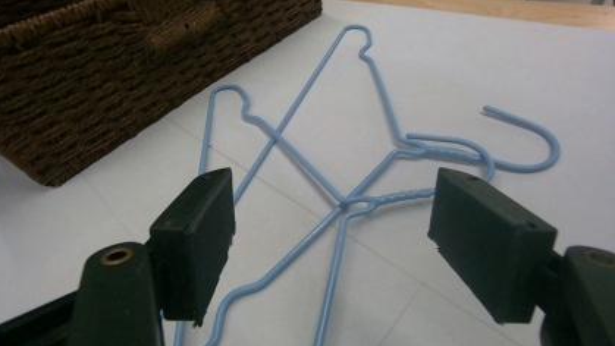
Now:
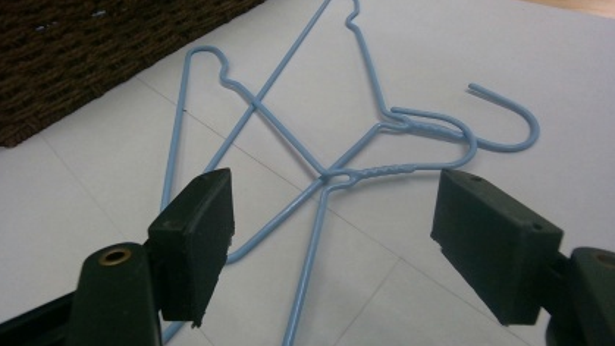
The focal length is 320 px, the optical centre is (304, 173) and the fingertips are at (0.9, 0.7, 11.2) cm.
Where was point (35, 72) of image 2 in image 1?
[79, 119]
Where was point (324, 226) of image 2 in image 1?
[345, 252]
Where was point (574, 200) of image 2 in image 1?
[603, 218]
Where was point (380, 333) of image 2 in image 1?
out of view
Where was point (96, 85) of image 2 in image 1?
[130, 127]
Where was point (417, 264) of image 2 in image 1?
[440, 290]
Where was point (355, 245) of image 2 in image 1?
[377, 271]
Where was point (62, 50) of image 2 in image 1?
[102, 98]
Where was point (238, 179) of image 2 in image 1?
[261, 208]
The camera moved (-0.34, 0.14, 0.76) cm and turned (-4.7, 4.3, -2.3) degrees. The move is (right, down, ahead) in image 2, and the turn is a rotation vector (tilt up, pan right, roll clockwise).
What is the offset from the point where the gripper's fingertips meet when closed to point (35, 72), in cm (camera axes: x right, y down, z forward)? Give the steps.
In image 1: (79, 119)
Lens distortion: small
Corrected for the turn = (79, 119) rotated by (4.7, -4.3, 2.3) degrees = (39, 77)
Parallax in y = 77 − 72 = 5 px, too small to triangulate
Estimated depth ≈ 24.4 cm
Right of the camera ≈ -20.7 cm
Down from the camera ≈ -7.8 cm
From the fingertips = (right, down, depth) − fingertips = (-20.7, -7.8, 24.4) − (0.9, 0.7, 11.2) = (-21.6, -8.5, 13.2) cm
If I closed now, would that point be between the fingertips? no
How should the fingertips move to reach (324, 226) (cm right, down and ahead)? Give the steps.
In image 1: (345, 252)
Lens distortion: small
Corrected for the turn = (345, 252) rotated by (4.7, -4.3, 2.3) degrees = (318, 225)
Parallax in x = 318 − 324 = -6 px, too small to triangulate
Estimated depth ≈ 18.2 cm
Right of the camera = (x − centre x) × depth / focal length = (324 − 304) × 18.2 / 320 = 1.1 cm
Down from the camera = (y − centre y) × depth / focal length = (226 − 173) × 18.2 / 320 = 3.0 cm
From the fingertips = (right, down, depth) − fingertips = (1.1, 3.0, 18.2) − (0.9, 0.7, 11.2) = (0.2, 2.3, 7.0) cm
If I closed now, would that point be between the fingertips? no
